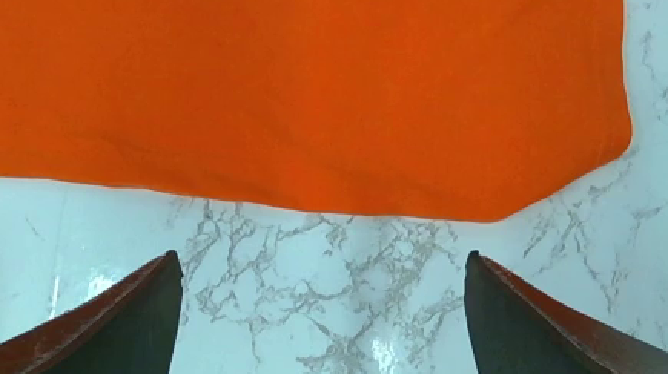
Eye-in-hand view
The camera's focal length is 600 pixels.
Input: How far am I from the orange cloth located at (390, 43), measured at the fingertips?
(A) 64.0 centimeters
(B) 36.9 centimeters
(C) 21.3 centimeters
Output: C
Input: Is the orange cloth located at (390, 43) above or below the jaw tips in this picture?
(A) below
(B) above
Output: B
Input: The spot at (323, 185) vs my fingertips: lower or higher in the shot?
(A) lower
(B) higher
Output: B
